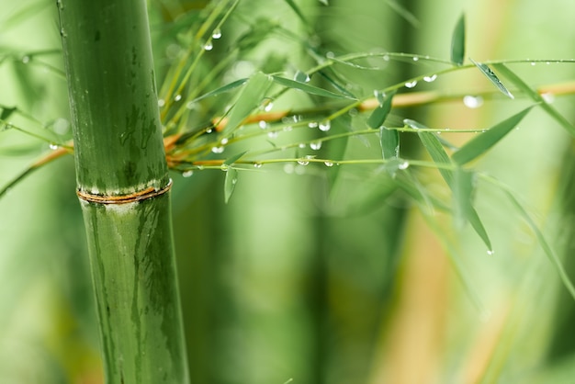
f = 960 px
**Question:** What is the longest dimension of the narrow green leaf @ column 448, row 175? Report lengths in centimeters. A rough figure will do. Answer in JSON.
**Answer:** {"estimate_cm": 8}

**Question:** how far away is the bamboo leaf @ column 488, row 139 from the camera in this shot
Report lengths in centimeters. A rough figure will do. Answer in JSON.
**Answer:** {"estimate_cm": 50}

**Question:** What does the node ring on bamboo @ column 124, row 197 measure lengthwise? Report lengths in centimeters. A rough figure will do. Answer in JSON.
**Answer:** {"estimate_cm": 5}

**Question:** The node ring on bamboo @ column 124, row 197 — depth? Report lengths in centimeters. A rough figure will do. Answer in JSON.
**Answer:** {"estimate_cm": 52}

